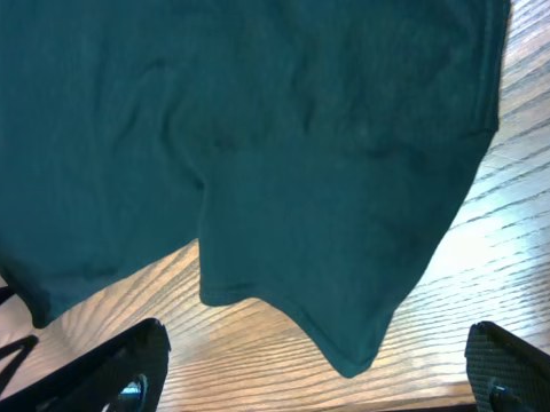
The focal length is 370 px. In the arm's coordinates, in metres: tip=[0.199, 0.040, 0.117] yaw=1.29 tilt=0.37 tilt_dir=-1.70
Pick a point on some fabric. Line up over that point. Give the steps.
Fabric: at (269, 127)
Where the gripper would land: (403, 168)
Offset right in the picture ~ -0.080 m
Offset up in the picture ~ 0.013 m
Picture right, in the arm's axes = (cos(yaw), sin(yaw)) = (cos(1.29), sin(1.29)) = (0.277, 0.961)
Picture up, in the arm's axes = (-sin(yaw), cos(yaw)) = (-0.961, 0.277)
Move = offset right * picture right + offset up * picture up = -0.080 * (0.277, 0.961) + 0.013 * (-0.961, 0.277) = (-0.035, -0.073) m
Goal = tip + move = (0.199, 0.040) + (-0.035, -0.073) = (0.164, -0.033) m
Length of the move = sqrt((-0.035)**2 + (-0.073)**2) = 0.081 m
Lined up to begin with (within 0.02 m)? 0.081 >= 0.02, so no
